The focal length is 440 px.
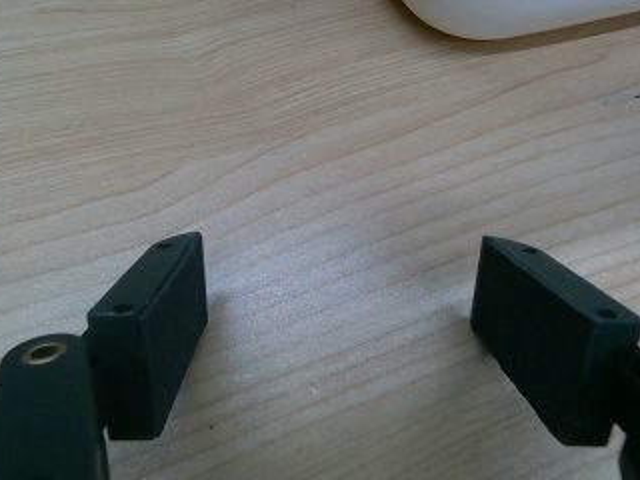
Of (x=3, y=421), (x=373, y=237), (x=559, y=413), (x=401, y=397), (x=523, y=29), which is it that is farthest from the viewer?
(x=523, y=29)

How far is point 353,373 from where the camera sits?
0.102 metres

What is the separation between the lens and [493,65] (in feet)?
0.515

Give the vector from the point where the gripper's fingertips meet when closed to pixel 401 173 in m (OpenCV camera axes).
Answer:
(0.020, -0.028, 0.018)

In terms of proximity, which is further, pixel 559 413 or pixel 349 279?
pixel 349 279

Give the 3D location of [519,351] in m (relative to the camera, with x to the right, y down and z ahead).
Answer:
(0.036, 0.020, 0.080)

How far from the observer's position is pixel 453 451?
0.095 meters

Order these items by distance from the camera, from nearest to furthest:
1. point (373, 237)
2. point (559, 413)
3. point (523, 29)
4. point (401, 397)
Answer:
point (559, 413) → point (401, 397) → point (373, 237) → point (523, 29)

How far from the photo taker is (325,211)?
4.86 inches

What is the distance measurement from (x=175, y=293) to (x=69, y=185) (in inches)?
2.91

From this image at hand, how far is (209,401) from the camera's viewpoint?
97 mm

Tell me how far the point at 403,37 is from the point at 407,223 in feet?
0.267

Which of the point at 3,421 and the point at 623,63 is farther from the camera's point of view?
the point at 623,63

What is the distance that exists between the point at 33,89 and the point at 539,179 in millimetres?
166

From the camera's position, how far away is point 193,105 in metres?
0.141

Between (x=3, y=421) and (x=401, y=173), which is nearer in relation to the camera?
(x=3, y=421)

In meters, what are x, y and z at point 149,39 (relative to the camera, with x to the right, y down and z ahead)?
(-0.063, -0.074, 0.156)

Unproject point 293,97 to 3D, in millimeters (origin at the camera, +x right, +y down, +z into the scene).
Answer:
(-9, -48, 145)

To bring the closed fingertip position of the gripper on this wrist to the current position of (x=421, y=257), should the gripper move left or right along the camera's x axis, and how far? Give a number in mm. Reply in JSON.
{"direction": "right", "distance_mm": 23}

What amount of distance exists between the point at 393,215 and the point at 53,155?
0.104 meters

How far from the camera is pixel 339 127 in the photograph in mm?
139

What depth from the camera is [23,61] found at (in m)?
0.147

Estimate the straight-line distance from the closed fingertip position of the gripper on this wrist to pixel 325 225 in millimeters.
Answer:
14

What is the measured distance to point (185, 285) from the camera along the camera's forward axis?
0.079 metres

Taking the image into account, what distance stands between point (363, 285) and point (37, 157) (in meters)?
0.105

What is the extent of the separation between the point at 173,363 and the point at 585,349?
6.4 cm

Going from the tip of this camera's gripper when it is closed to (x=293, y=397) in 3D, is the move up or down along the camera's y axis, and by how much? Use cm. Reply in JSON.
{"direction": "down", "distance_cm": 2.8}
